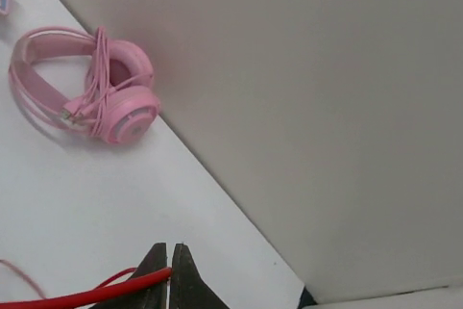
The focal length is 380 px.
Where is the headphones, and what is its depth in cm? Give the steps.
Location: (115, 111)
Endpoints: (11, 57), (159, 100)
Size in the image = √((159 - 11)² + (100 - 57)²) = 154 px
Actual size ≈ 21.1 cm
Depth = focal length × actual size / size in the image = 380 × 21.1 / 154 = 52.1 cm
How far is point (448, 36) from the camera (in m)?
0.395
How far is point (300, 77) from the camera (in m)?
0.508
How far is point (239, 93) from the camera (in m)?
0.577
